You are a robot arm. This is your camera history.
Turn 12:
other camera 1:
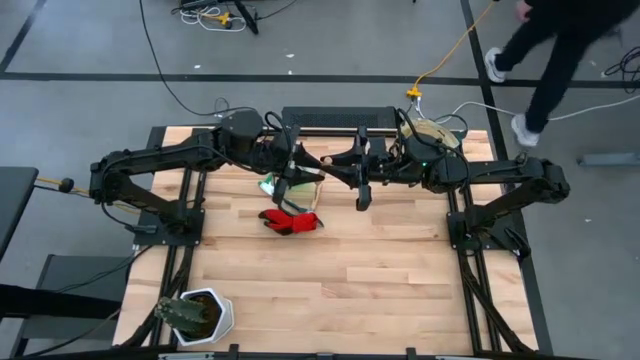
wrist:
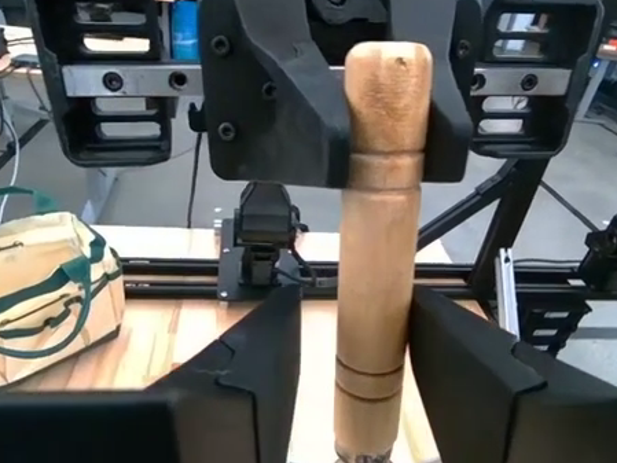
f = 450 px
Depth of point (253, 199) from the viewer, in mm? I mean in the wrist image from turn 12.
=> I'd estimate 593 mm.
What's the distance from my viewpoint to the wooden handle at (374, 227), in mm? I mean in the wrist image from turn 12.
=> 87 mm or so.
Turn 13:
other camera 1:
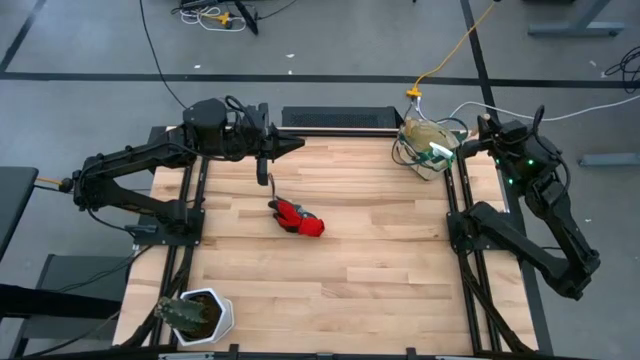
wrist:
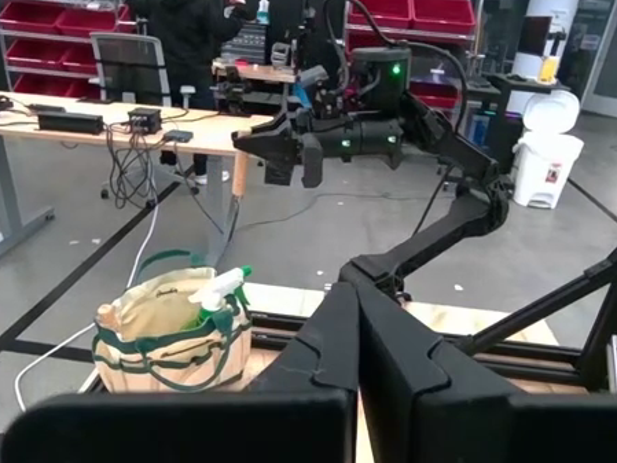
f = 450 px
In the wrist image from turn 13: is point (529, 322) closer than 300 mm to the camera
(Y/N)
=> N.
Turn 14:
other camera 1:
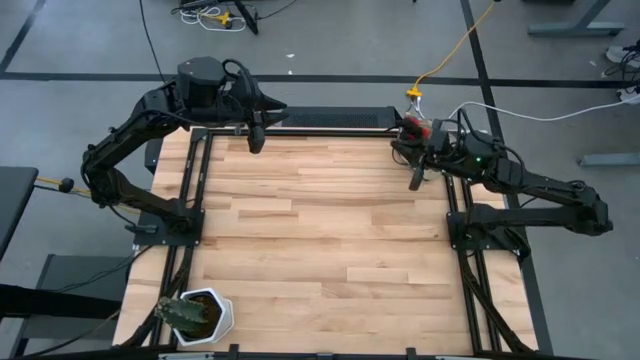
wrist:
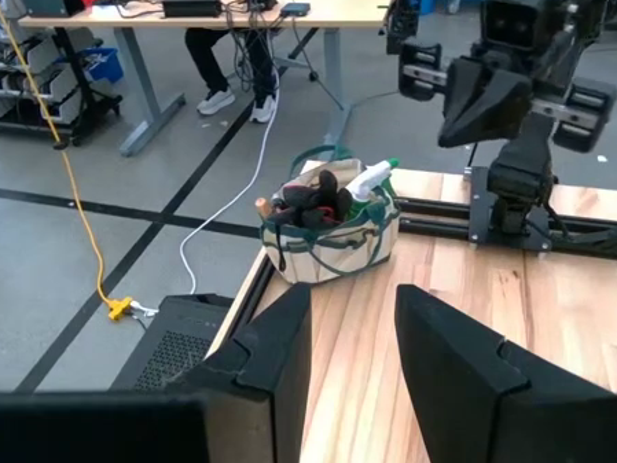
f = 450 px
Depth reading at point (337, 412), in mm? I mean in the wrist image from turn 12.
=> 107 mm from the camera.
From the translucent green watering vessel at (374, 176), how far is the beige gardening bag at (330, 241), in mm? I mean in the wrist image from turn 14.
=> Estimated: 114 mm.
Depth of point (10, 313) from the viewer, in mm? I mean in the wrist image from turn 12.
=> Its depth is about 436 mm.
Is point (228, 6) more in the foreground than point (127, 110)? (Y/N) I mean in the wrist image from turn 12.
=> Y.
